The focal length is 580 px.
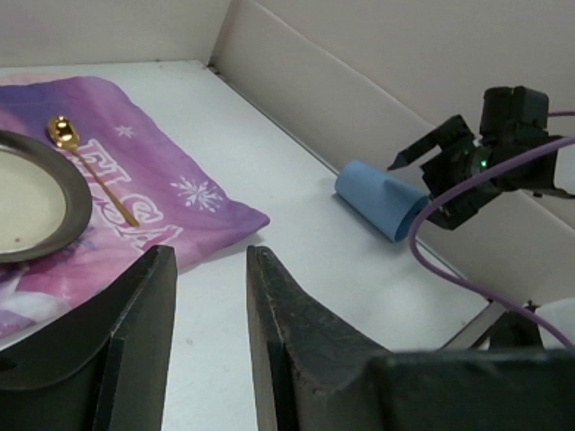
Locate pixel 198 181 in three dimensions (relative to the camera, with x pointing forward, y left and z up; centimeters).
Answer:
(79.4, 12.4, 4.8)

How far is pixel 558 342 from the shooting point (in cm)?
57.8

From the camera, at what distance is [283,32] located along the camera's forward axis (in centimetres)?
106.9

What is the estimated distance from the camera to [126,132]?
813mm

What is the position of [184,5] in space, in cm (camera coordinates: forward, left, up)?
(100.9, 18.7, 38.0)

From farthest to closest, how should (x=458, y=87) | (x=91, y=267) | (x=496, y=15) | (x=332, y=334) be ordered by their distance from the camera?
(x=458, y=87) → (x=496, y=15) → (x=91, y=267) → (x=332, y=334)

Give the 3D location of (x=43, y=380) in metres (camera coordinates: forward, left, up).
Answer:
(0.060, 0.026, -0.018)

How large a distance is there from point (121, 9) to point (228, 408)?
676 mm

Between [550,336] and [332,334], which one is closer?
[332,334]

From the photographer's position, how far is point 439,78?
0.915m

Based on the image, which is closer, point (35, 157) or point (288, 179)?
point (35, 157)

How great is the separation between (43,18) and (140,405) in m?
0.863

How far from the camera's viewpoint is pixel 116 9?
90.7 centimetres

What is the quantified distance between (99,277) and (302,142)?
0.596 metres

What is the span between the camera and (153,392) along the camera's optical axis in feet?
0.367

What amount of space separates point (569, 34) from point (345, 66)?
1.150 ft

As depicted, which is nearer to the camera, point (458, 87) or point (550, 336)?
point (550, 336)

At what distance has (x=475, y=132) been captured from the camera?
0.903m

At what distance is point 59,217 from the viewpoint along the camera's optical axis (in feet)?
2.006

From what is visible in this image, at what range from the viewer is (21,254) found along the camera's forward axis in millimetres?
533

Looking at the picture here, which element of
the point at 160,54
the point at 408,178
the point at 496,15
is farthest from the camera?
the point at 160,54

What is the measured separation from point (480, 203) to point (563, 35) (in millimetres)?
251

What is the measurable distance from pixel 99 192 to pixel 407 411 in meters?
0.693
